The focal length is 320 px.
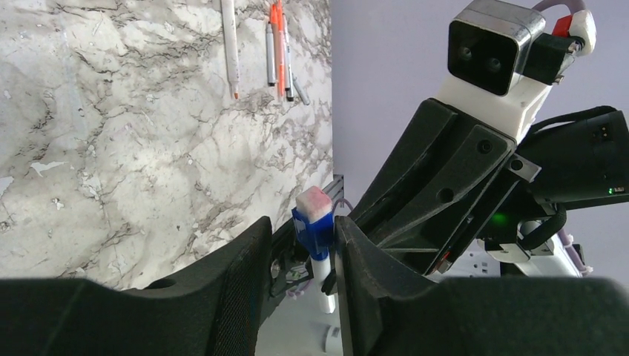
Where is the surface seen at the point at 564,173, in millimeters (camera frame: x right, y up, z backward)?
(167, 6, -215)

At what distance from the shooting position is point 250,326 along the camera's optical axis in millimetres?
94

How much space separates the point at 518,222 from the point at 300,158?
0.387 metres

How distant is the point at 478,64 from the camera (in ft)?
0.598

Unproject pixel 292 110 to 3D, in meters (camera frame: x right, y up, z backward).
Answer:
(-0.042, 0.123, -0.548)

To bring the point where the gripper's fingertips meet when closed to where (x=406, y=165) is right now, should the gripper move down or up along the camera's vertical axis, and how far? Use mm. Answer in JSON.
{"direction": "up", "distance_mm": 28}

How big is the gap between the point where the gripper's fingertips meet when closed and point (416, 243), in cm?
8.3

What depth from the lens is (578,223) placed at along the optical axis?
66.8cm

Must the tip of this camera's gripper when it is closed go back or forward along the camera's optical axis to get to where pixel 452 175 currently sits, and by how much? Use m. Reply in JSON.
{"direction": "forward", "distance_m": 0.025}

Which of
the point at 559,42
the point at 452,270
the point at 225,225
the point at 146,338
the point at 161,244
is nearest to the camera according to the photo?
the point at 146,338

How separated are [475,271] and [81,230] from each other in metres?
0.501

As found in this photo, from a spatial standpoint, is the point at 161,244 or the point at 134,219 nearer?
the point at 134,219

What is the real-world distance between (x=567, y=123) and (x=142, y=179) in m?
0.329

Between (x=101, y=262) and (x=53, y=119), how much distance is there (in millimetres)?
107

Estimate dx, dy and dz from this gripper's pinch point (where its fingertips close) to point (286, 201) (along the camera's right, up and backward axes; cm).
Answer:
(-4.5, -1.4, -40.4)

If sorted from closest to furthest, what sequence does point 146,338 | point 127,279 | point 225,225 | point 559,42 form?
point 146,338 → point 559,42 → point 127,279 → point 225,225

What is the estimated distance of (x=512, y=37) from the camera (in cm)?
15.5

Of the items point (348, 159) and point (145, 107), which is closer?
point (145, 107)

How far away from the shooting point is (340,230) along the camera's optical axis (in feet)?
0.395

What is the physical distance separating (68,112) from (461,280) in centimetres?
25.8

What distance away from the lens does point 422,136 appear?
18.9 cm

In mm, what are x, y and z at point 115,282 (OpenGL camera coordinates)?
(-160, -79, -252)

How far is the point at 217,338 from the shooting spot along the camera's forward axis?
0.210ft

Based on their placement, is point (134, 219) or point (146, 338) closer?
point (146, 338)

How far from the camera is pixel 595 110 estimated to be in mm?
214

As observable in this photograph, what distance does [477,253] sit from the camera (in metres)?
0.500

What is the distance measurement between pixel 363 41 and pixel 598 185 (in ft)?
2.019
